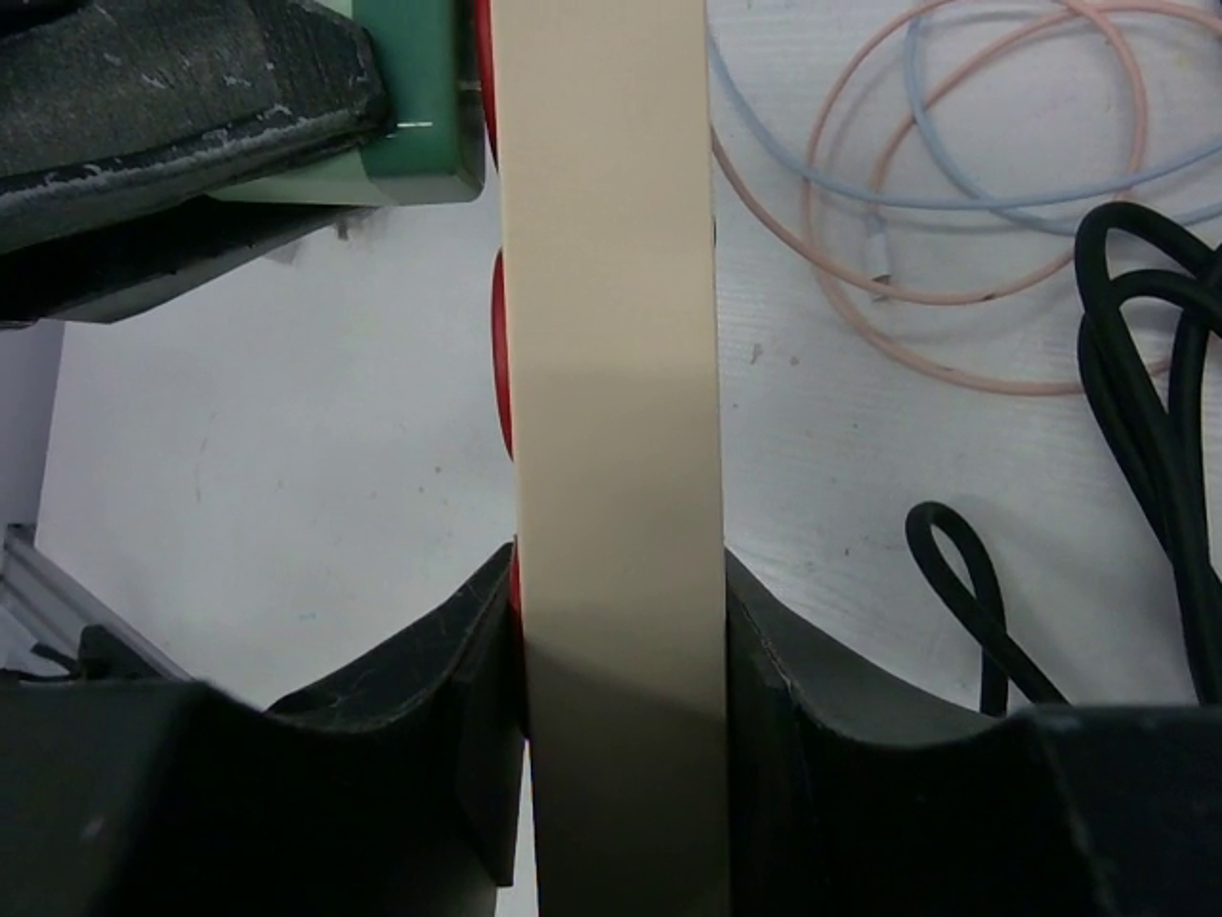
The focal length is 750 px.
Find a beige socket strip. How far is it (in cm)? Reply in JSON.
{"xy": [600, 77], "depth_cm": 10.2}
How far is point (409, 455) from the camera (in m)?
0.38
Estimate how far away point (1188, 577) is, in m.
0.17
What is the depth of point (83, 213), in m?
0.10
